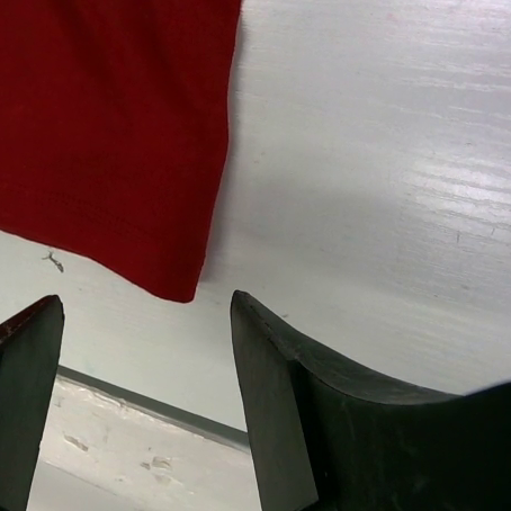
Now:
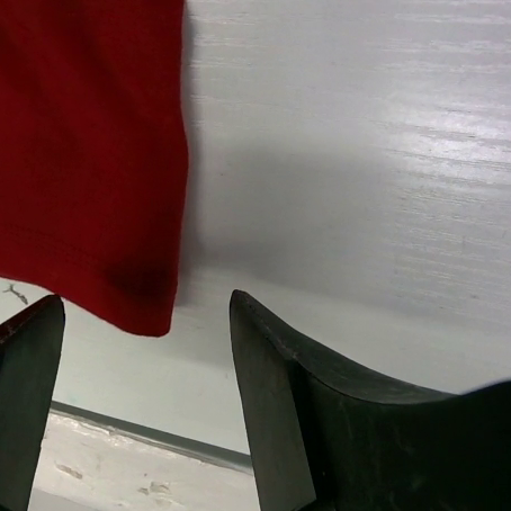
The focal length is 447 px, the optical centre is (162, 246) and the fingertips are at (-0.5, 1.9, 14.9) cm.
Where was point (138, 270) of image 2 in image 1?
[171, 240]
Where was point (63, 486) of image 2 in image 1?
[68, 458]
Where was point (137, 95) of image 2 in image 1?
[192, 87]
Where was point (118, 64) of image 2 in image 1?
[179, 60]
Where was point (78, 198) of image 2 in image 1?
[127, 173]
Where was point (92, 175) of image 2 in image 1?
[143, 153]
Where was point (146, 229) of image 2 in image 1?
[184, 204]
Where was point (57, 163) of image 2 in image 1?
[114, 141]
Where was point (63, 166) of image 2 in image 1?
[119, 144]
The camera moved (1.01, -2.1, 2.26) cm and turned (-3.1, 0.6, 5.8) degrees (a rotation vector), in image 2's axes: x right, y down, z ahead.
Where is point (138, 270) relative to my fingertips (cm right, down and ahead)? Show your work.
In image 1: (171, 240)
Lens distortion: small
Corrected for the turn = (171, 240) rotated by (3.1, -0.6, -5.8) degrees = (164, 215)
Disparity in y = 215 - 270 = -55 px
Pixels from centre = 215 - 246 = -31 px
Depth = (focal length * move down - pixels from centre * move ahead) / disparity = (447 * (-2.1) - (-31) * 2.26) / (-55) = (-938.7 - (-70.06)) / (-55) = -868.64 / (-55) = 15.8 cm
Right of the camera = (x - centre x) * depth / focal length = (138 - 162) * 15.8 / 447 = -0.8 cm
Down from the camera = (y - centre y) * depth / focal length = (270 - 246) * 15.8 / 447 = 0.8 cm
Offset = (right, down, depth) - fingertips = (-0.8, 0.8, 15.8) - (-0.5, 1.9, 14.9) = (-0.3, -1.1, 0.9) cm
Between the fingers? maybe
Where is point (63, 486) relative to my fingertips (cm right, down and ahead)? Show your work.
In image 1: (68, 458)
Lens distortion: small
Corrected for the turn = (68, 458) rotated by (3.1, -0.6, -5.8) degrees = (86, 438)
Disparity in y = 438 - 486 = -48 px
Pixels from centre = 438 - 246 = 192 px
Depth = (focal length * move down - pixels from centre * move ahead) / disparity = (447 * (-2.1) - 192 * 2.26) / (-48) = (-938.7 - 433.92) / (-48) = -1372.62 / (-48) = 28.6 cm
Right of the camera ~ -6.4 cm
Down from the camera ~ 15.6 cm
Offset = (right, down, depth) - fingertips = (-6.4, 15.6, 28.6) - (-0.5, 1.9, 14.9) = (-5.9, 13.7, 13.7) cm
Between the fingers? no
